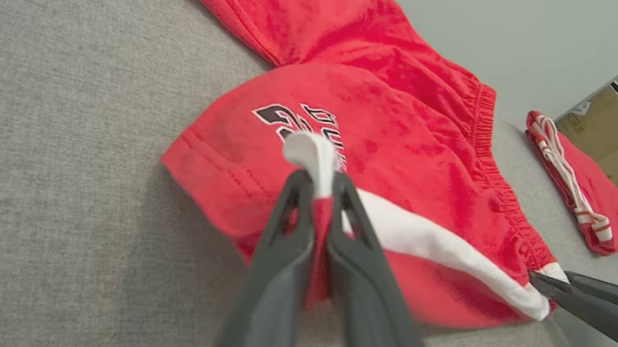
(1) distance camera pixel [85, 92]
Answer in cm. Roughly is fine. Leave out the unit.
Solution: 17
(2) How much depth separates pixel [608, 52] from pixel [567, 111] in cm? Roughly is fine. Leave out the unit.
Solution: 16
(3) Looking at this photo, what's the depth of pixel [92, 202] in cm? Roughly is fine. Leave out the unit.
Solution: 15
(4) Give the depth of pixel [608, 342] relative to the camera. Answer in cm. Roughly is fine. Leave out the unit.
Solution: 34
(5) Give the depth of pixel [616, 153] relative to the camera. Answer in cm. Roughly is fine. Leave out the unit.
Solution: 114
